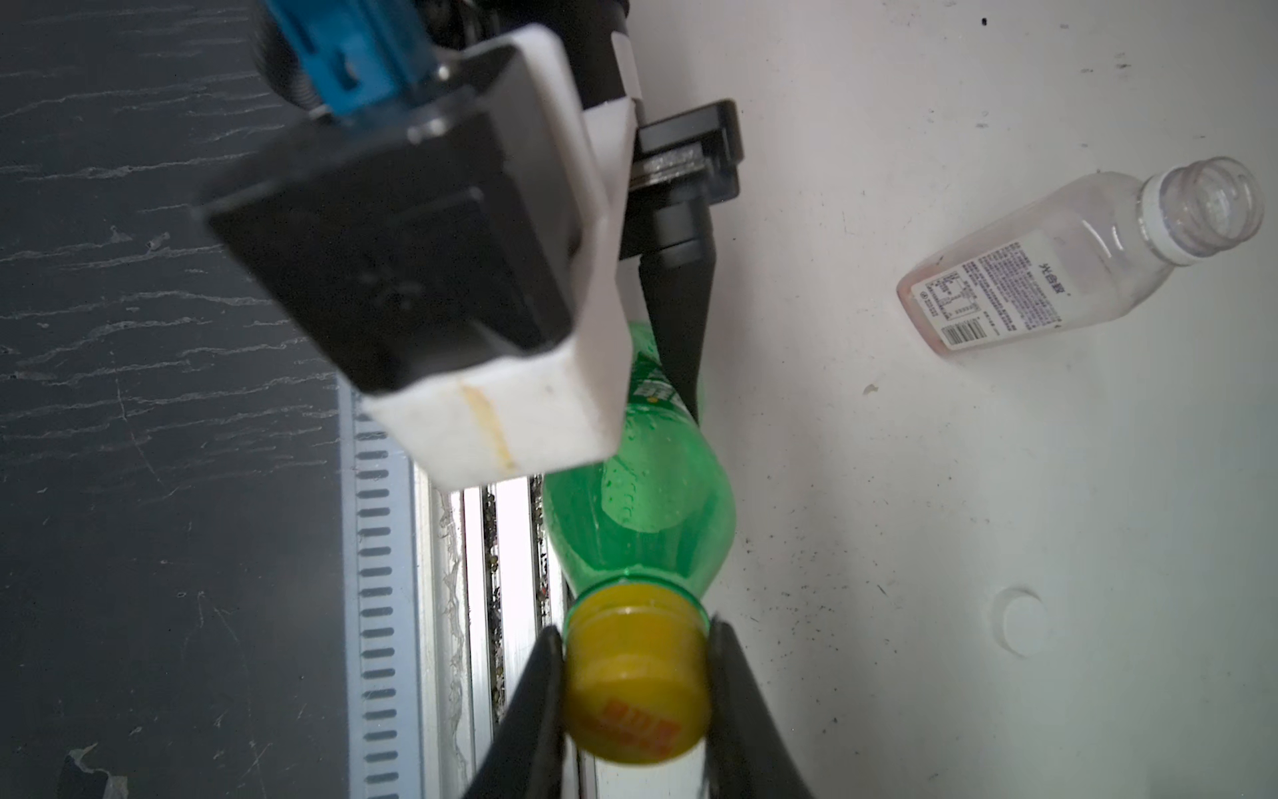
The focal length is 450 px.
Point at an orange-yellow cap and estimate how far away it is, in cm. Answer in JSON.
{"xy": [636, 697], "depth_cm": 7.9}
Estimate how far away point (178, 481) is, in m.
0.259
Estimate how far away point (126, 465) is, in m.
0.256
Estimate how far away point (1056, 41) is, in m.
0.373
